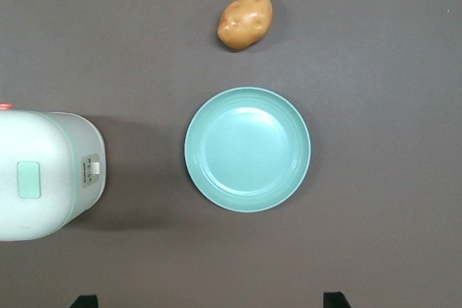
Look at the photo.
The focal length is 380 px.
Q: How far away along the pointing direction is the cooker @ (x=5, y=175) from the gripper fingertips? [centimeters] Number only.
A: 29
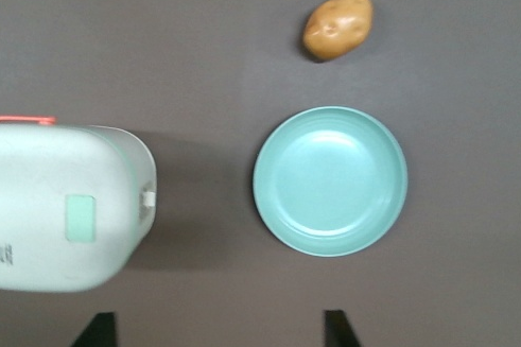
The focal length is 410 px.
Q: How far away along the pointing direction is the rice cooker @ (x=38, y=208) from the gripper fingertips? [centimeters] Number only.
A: 22
